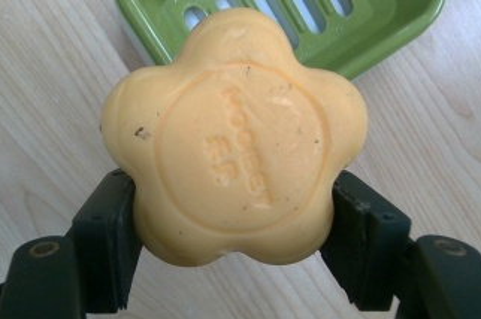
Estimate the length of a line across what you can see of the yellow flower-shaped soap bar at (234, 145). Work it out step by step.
Physical size ≈ 5.3 cm
Opposite edges: (173, 63), (313, 250)
Size in the image = √((313 − 173)² + (250 − 63)²) = 234 px
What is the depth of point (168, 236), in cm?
7.3
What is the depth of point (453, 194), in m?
0.185
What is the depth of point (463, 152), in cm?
18.6
